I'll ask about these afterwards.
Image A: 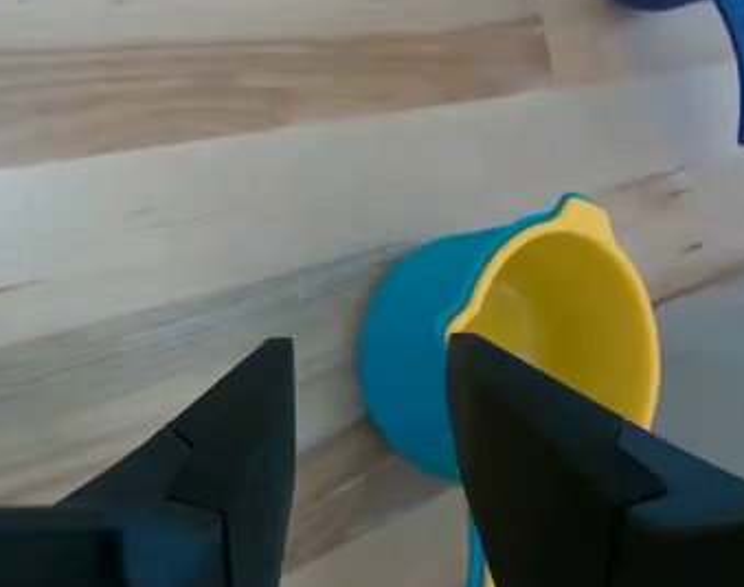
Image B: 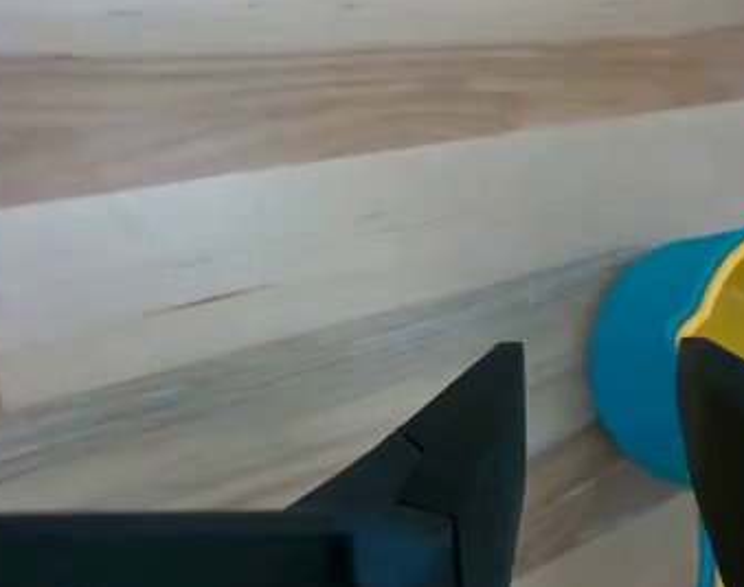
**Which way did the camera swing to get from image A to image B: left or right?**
Left

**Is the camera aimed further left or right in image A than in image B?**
Right

